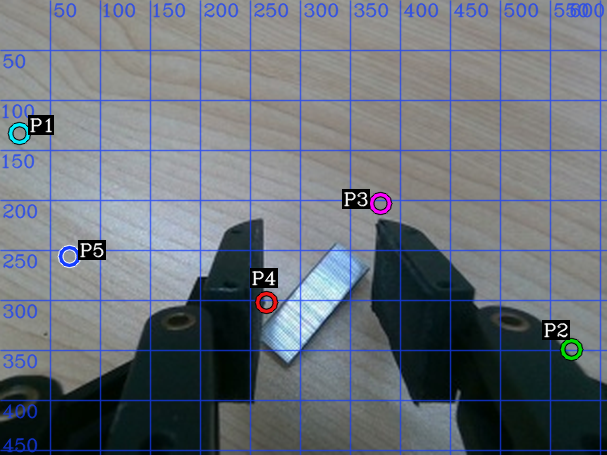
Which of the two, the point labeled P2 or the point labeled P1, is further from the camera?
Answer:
The point labeled P1.
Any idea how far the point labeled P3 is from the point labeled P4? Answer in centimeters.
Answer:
4.9cm.
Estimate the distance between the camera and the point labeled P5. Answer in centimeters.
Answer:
12.9cm.
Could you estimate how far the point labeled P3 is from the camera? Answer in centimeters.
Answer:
13.6cm.
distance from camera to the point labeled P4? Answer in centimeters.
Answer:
12.3cm.
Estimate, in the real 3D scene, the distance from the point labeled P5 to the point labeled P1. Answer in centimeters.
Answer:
5.8cm.
